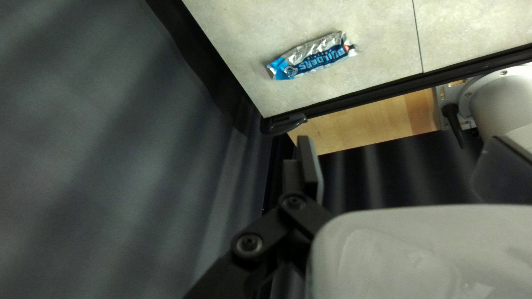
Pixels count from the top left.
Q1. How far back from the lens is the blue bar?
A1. The depth is 18.6 inches.

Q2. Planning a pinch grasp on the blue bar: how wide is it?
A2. Looks like 1.9 inches.

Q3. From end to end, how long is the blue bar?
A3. Somewhere around 5.1 inches.

